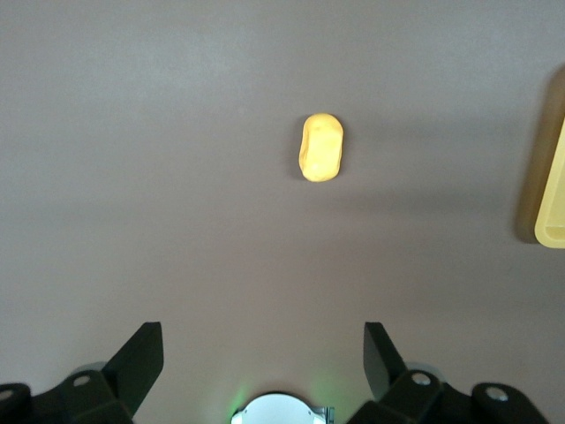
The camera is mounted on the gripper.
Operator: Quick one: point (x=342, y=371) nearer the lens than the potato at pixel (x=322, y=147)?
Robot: no
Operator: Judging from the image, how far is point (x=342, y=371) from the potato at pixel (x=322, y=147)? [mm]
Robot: approximately 420 millimeters
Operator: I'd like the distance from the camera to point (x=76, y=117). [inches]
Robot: approximately 19.7 inches
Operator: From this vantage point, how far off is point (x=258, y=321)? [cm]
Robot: approximately 60.1 centimeters
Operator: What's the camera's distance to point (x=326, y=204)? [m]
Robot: approximately 0.524 meters
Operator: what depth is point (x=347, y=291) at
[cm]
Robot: approximately 57.1 centimeters
